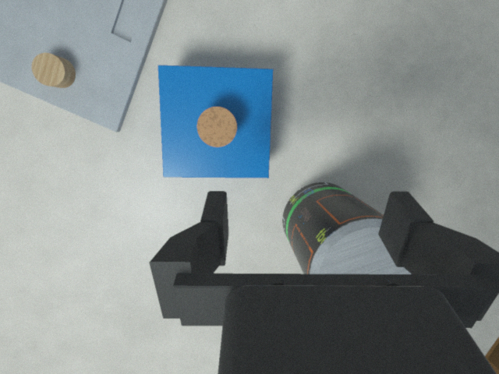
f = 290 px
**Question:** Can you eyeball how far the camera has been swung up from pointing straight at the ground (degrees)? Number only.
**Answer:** 14

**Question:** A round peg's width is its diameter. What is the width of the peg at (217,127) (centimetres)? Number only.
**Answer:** 2.6

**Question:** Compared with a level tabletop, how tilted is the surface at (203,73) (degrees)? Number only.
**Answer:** 0

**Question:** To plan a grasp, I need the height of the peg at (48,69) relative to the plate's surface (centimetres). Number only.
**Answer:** 1.6

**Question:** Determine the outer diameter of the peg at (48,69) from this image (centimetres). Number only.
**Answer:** 2.4

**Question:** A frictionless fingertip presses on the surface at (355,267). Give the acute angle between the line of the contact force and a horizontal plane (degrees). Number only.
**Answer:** 90

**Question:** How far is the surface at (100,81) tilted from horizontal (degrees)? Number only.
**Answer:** 0

